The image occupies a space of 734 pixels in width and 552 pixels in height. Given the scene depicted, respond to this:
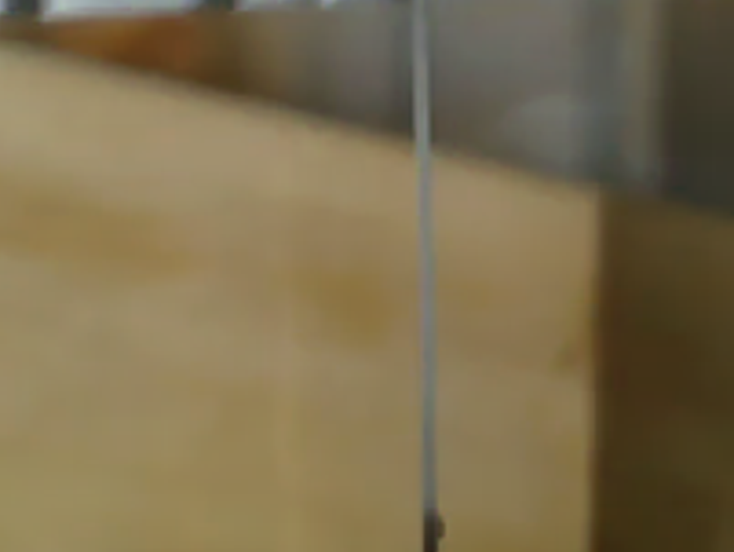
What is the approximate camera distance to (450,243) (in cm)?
32.6

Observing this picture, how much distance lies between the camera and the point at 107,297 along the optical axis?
32.1 cm

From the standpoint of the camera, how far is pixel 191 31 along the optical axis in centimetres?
33.9

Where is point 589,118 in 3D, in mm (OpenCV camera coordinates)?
(47, -33, 346)

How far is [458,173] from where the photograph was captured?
1.071 feet

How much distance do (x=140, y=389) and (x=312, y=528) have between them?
43 millimetres

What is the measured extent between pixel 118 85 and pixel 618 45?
0.105 m

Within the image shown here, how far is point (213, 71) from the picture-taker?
0.340m

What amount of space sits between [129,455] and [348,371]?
45 mm

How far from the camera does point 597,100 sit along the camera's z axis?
1.134ft

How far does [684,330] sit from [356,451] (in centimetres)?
7.0

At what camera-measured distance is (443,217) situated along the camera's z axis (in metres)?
0.326

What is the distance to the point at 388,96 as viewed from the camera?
13.49 inches

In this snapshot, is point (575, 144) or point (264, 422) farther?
point (575, 144)

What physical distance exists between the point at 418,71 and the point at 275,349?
66 millimetres

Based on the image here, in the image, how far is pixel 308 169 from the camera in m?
0.324

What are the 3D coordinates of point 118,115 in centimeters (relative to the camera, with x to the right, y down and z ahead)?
(-4.8, -3.1, 32.1)

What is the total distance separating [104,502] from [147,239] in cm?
5.0

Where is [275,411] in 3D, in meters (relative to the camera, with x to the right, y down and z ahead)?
(-0.018, 0.026, 0.324)

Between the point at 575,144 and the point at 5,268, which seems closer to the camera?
the point at 5,268
